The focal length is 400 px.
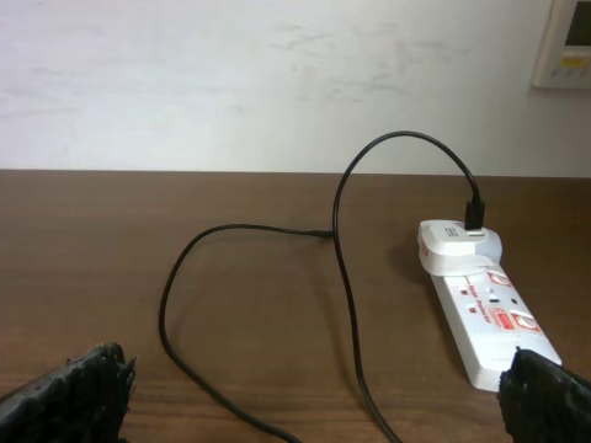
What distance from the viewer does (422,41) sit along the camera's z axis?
1.736 feet

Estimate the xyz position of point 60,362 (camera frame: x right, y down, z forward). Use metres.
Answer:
(-0.179, 0.108, 0.315)

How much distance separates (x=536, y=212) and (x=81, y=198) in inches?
24.29

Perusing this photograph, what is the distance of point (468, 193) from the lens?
56.6 cm

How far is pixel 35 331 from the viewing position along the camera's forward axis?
34.5 centimetres

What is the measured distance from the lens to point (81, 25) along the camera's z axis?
54.2 cm

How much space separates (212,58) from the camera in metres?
0.555

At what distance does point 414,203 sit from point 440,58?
205 millimetres

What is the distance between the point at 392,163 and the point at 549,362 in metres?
0.564

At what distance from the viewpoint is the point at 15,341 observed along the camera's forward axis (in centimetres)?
33.6

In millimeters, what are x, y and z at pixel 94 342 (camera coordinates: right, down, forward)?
(-162, 98, 332)

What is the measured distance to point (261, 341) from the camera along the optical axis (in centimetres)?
33.0

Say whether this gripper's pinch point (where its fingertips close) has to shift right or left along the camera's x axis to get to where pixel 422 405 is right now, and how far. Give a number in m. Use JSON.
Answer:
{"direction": "right", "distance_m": 0.084}

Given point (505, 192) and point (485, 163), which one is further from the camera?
point (485, 163)

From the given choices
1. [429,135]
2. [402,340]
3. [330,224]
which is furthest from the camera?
[429,135]

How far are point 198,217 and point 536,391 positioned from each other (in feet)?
1.532

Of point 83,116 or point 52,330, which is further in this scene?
point 83,116

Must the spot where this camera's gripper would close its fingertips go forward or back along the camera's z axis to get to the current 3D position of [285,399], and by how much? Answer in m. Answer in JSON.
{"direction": "forward", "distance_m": 0.188}

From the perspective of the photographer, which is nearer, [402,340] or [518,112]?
[402,340]

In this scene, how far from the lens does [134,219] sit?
0.508 metres

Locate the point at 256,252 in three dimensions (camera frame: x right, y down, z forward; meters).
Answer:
(-0.042, 0.034, 0.442)

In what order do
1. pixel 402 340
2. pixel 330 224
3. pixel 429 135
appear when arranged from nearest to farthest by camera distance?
pixel 402 340 < pixel 330 224 < pixel 429 135

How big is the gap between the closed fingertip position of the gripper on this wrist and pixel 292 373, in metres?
0.221

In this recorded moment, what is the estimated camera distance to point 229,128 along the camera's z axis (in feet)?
1.977

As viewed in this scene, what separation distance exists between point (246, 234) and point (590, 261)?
1.278 feet

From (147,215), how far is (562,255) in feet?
1.633

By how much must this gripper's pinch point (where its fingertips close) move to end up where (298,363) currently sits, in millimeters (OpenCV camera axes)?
(-3, 75, 214)
